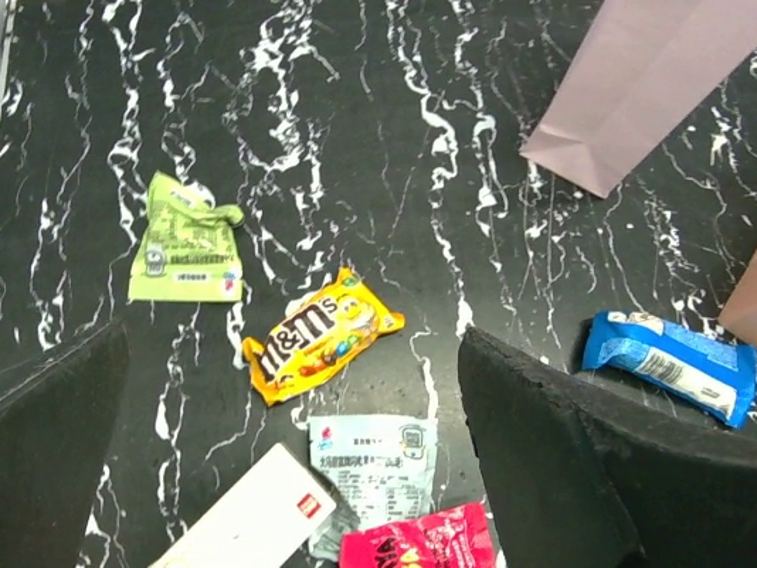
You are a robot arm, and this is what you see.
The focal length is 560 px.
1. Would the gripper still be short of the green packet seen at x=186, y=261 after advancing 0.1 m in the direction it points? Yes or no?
Yes
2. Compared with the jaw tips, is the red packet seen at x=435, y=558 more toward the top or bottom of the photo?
The red packet seen at x=435, y=558 is nearer the bottom of the photo than the jaw tips.
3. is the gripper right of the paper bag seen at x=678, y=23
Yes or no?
No
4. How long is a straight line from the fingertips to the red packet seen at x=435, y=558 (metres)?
Something like 0.281 m.
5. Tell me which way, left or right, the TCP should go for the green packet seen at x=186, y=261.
My answer: left.
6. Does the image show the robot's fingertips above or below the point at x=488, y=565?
In the image, the robot's fingertips are above the point at x=488, y=565.
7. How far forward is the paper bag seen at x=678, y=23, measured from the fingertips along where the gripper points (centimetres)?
About 24.3 cm.
